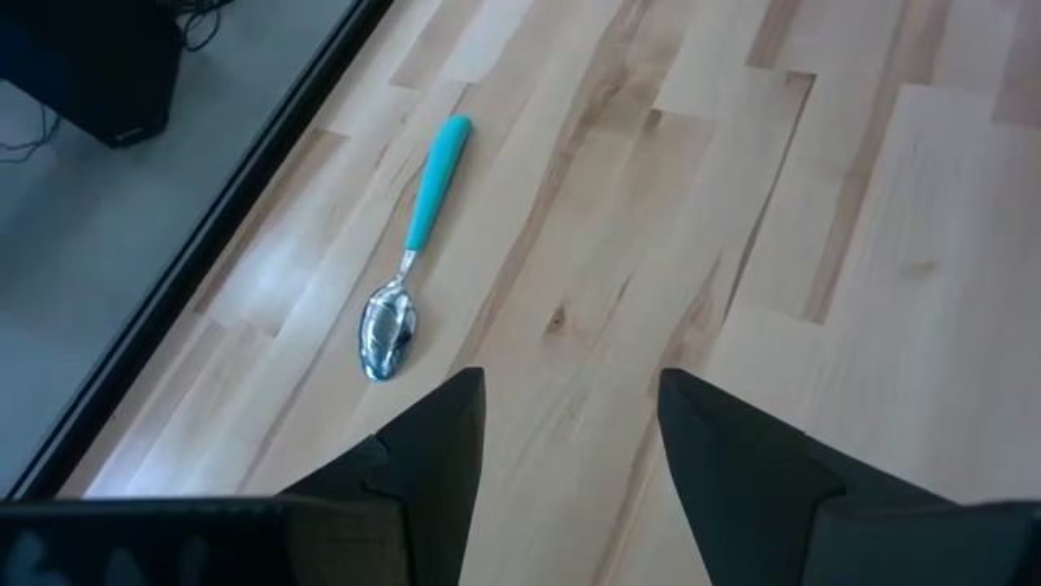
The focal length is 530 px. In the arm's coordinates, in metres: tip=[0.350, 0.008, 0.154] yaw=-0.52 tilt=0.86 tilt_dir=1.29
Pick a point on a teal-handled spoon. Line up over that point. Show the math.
Teal-handled spoon: pixel (413, 236)
Spot straight below the gripper: (640, 490)
Gap right in the picture: about -0.128 m
Gap up in the picture: about 0.159 m
Picture right, in the arm's axes = (cos(yaw), sin(yaw)) = (cos(-0.52), sin(-0.52)) = (0.868, -0.497)
Picture up, in the arm's axes = (-sin(yaw), cos(yaw)) = (0.497, 0.868)
Move = gap right * picture right + gap up * picture up = -0.128 * (0.868, -0.497) + 0.159 * (0.497, 0.868) = (-0.032, 0.202) m
Goal = tip + move = (0.350, 0.008) + (-0.032, 0.202) = (0.318, 0.210) m
Length of the move = sqrt((-0.032)^2 + 0.202^2) = 0.205 m
Lined up to begin with (within 0.02 m)? 0.205 >= 0.02, so no
